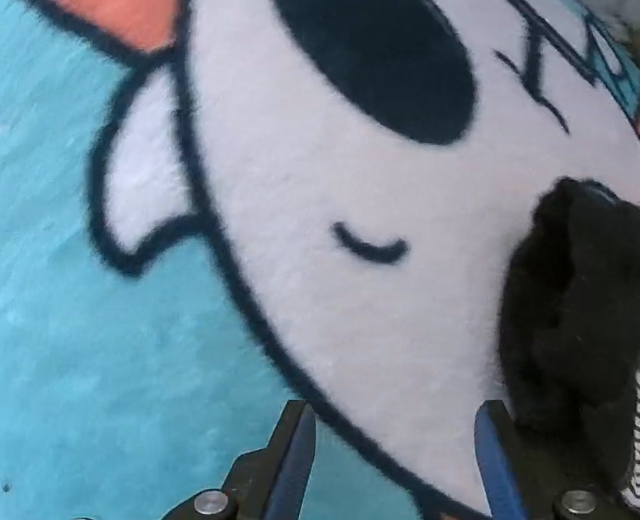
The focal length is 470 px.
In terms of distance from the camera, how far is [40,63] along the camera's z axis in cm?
11.8

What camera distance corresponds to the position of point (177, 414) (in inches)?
4.61

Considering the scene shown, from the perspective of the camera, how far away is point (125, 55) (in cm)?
12.9

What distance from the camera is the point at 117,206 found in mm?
122

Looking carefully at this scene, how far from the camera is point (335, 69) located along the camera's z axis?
16.0cm

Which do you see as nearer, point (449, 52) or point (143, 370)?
point (143, 370)

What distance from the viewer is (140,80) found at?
13.0cm

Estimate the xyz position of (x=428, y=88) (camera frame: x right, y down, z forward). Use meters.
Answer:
(0.042, -0.071, 0.177)

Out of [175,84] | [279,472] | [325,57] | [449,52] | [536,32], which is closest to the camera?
[279,472]

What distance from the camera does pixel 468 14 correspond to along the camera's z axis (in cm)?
20.0

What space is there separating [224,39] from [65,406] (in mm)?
123

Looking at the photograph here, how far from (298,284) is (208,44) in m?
0.086

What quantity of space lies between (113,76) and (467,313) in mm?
144

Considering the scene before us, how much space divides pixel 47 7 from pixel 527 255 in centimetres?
20.1

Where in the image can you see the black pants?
[595, 328]

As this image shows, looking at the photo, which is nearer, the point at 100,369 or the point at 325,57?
the point at 100,369

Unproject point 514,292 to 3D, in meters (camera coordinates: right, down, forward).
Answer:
(0.074, 0.012, 0.166)

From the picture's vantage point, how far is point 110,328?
0.379 feet
